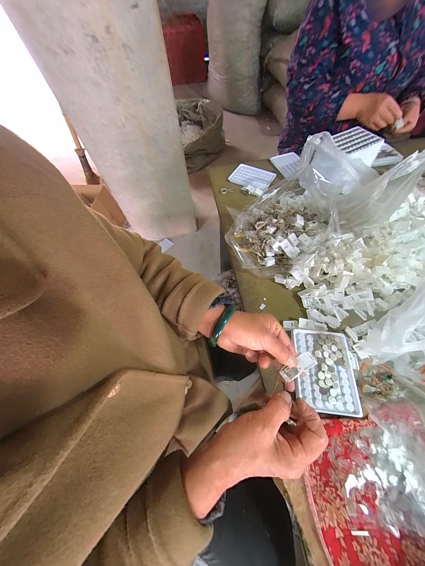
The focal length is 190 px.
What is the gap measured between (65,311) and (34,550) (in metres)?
0.15

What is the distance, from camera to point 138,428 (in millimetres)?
184

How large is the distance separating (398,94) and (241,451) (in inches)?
46.76

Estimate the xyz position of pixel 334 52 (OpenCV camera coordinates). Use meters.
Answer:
(0.392, -0.741, 0.595)

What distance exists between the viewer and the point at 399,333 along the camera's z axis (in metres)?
0.26

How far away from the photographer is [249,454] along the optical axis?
19.1 centimetres

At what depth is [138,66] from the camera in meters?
0.60

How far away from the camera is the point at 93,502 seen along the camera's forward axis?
13.9 centimetres

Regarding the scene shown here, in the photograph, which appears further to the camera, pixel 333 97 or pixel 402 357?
pixel 333 97

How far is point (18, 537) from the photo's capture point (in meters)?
0.11

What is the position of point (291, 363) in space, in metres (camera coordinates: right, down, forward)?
(0.109, 0.111, 0.255)

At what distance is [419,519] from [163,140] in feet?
4.01

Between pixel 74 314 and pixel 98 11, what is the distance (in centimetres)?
85.0

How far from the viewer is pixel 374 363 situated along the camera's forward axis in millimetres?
323

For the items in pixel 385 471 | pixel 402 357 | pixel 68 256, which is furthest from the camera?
pixel 402 357

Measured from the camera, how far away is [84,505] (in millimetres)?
135

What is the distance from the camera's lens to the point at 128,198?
3.438 ft

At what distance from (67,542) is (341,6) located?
1207 mm

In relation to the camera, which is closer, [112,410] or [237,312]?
[112,410]

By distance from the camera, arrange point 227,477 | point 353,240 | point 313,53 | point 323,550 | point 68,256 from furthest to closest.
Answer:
point 313,53, point 353,240, point 323,550, point 227,477, point 68,256

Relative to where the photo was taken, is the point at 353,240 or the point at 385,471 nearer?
the point at 385,471

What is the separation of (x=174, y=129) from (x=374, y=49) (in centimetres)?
71.3

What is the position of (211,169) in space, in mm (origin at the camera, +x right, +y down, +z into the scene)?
(-3, -385, 629)
